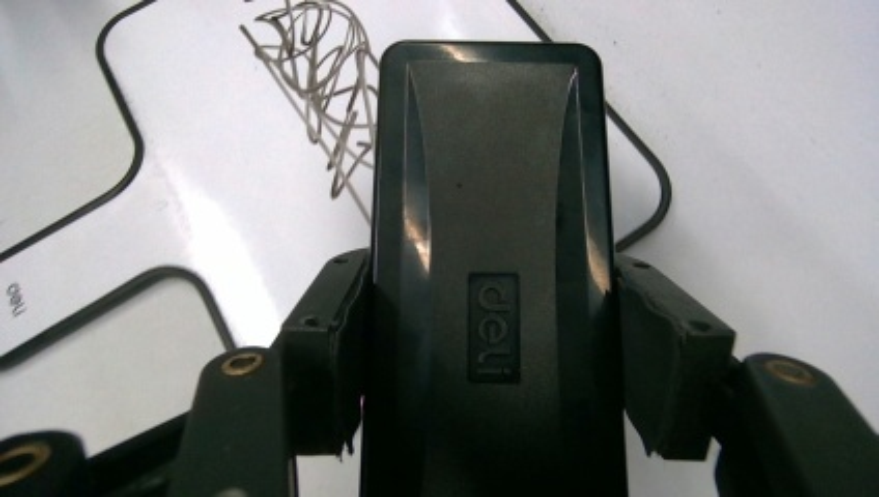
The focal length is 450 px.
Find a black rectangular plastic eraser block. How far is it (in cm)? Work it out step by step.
Position in the image: (492, 408)
Edge pixels: (374, 270), (610, 270)
Size in the image = 610 − 374 = 236 px
True size ≈ 4.1 cm
Distance from the camera = focal length × true size ÷ size in the image = 450 × 4.1 ÷ 236 = 7.8 cm
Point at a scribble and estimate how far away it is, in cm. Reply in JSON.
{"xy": [318, 59], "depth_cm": 18.5}
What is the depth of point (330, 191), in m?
0.167
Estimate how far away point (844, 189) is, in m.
0.155
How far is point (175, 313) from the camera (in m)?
0.162
